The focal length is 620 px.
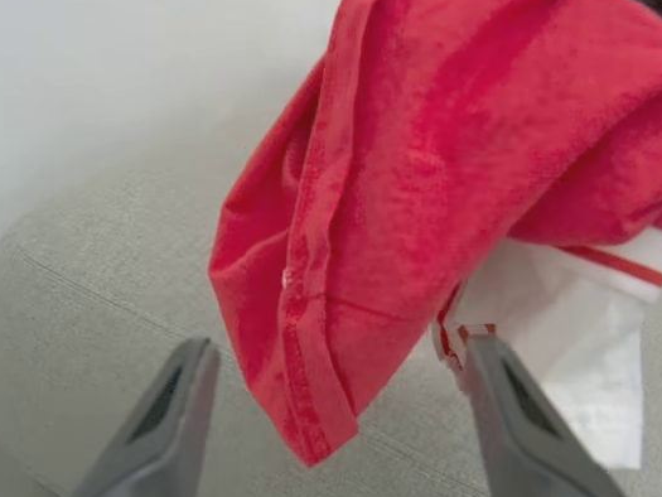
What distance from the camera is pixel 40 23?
2.326ft

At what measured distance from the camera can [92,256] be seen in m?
0.46

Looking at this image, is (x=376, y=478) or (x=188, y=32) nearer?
(x=376, y=478)

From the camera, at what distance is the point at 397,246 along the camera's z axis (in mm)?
137

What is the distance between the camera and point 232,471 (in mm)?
394

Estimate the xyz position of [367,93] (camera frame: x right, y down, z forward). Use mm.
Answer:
(9, -36, 149)

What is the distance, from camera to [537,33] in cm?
15.8

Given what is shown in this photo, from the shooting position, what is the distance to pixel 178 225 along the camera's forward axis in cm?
48.1

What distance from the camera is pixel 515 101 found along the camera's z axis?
0.15 m

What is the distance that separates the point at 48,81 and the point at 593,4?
2.369 ft

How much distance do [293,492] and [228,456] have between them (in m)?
0.05

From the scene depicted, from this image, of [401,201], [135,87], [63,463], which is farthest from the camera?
[135,87]

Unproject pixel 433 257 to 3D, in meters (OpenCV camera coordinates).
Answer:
(0.022, 0.002, 0.136)

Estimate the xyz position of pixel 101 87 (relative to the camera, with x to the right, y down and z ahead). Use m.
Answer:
(-0.299, -0.208, 0.820)

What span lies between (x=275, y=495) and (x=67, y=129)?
0.59 metres

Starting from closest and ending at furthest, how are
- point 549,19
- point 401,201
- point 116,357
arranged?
point 401,201 < point 549,19 < point 116,357

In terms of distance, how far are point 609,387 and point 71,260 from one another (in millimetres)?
402

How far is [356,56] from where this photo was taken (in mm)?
149

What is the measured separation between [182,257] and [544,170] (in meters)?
0.35

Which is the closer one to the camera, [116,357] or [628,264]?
[628,264]

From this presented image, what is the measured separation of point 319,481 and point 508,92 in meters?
0.29

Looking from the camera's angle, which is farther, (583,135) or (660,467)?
(660,467)

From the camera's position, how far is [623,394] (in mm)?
162
